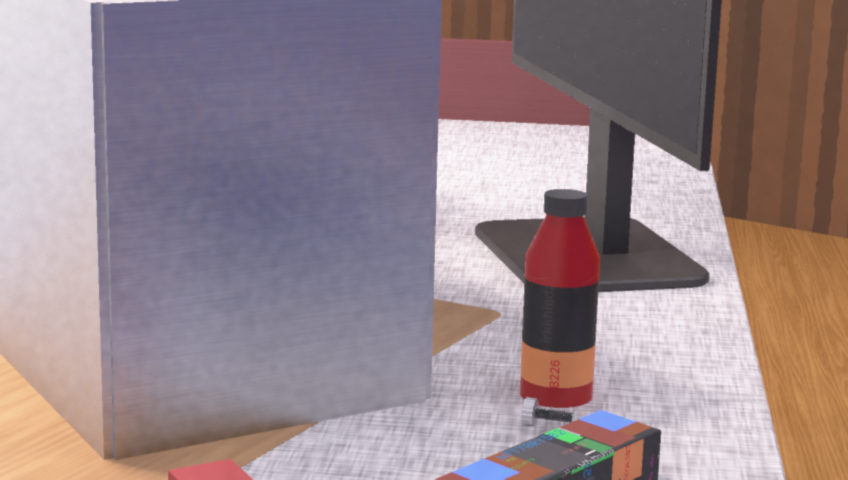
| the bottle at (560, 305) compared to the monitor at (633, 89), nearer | bottle |
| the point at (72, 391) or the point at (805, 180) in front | point at (72, 391) |
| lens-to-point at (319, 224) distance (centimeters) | 107.2 |
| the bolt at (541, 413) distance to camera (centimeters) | 110.4 |
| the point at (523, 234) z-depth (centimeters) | 155.7 |
